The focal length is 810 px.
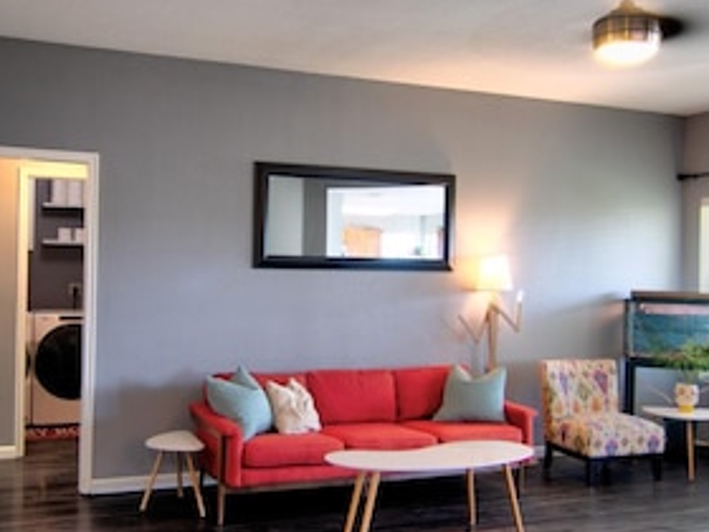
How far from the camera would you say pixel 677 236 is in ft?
22.9

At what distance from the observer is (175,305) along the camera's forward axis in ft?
16.7

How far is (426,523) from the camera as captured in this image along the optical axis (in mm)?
4592

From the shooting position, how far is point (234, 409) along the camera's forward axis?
181 inches

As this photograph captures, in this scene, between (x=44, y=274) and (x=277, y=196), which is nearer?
(x=277, y=196)

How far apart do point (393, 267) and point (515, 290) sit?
1066 millimetres

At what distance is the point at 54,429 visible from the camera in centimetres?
656

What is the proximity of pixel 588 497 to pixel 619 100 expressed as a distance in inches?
119

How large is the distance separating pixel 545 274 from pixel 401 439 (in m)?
2.17

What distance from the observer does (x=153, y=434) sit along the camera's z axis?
198 inches

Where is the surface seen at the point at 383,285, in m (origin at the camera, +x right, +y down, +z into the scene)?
(0.20, 0.14, 5.77)

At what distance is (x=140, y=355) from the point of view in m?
4.98

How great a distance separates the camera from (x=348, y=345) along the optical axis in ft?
18.5

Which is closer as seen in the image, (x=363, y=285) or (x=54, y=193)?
(x=363, y=285)

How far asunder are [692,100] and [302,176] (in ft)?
10.2

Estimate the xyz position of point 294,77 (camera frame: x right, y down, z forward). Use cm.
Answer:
(-41, -128, 546)

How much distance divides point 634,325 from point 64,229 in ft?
15.7

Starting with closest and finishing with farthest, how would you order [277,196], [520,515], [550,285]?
[520,515], [277,196], [550,285]

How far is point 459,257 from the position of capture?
605 cm

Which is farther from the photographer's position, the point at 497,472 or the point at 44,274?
the point at 44,274

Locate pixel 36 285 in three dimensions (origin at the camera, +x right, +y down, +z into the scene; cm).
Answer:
(-276, 16, 681)

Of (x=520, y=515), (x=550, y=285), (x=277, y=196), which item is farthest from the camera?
(x=550, y=285)

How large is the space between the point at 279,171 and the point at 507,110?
1.94m
